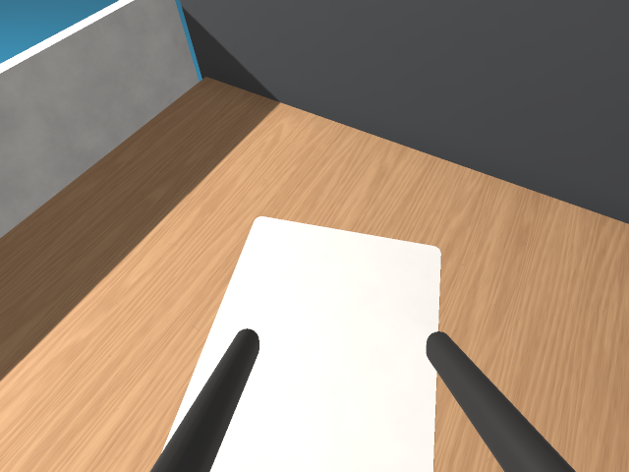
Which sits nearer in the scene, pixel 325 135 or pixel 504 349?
pixel 504 349

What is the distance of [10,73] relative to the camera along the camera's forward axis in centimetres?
46.8

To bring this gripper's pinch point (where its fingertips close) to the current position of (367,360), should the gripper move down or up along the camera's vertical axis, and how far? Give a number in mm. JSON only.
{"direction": "down", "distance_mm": 84}

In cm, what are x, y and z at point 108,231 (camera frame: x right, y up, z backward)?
(-27.6, 0.6, -49.7)

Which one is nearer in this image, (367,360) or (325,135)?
(367,360)

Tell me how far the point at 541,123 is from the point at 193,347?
1.601 ft

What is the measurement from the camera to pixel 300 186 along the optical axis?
21.19 inches

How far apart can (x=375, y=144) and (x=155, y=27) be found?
0.418 m

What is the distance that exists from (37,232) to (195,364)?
0.301 meters

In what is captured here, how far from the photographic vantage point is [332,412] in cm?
36.5

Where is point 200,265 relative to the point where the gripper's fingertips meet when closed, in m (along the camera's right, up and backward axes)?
(-0.155, 0.011, -0.299)

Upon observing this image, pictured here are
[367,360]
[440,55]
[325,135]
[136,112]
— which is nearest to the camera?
[367,360]

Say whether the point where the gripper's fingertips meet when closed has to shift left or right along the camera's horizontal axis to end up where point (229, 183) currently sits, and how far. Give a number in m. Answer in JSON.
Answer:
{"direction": "left", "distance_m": 0.137}

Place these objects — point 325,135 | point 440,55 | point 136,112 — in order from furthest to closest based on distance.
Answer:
point 136,112, point 325,135, point 440,55

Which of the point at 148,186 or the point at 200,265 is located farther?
the point at 148,186

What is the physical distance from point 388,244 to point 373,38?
0.268 m

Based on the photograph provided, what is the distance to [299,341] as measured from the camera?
1.333 ft

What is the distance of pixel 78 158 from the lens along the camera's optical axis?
594mm

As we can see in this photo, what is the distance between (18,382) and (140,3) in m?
0.552

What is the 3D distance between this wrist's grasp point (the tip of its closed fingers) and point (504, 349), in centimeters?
31.1

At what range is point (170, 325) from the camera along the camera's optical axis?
419mm

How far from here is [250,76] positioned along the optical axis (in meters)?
0.644

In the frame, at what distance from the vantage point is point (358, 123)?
0.599 metres

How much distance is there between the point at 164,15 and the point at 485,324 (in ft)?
2.237

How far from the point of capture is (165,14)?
62.7 cm

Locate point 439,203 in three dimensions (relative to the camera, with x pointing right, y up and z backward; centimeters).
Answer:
(17.5, 4.6, -51.6)

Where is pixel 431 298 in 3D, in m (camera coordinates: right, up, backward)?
(0.138, -0.073, -0.434)
